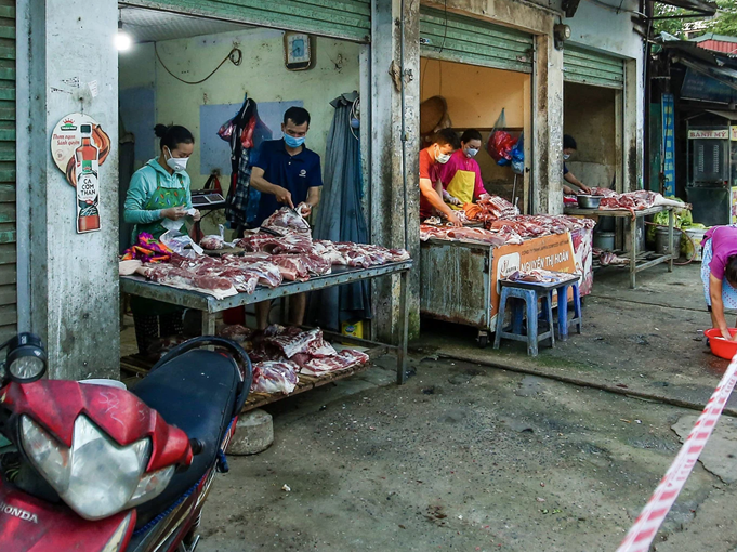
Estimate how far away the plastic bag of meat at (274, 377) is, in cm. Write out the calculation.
Opposite edges: (252, 377), (298, 377)
True size ≈ 31.5 cm
Apparent size = 298 - 252 = 46 px
Focal length ≈ 790 px
Distance = focal length × true size / apparent size = 790 × 31.5 / 46 = 541.0 cm
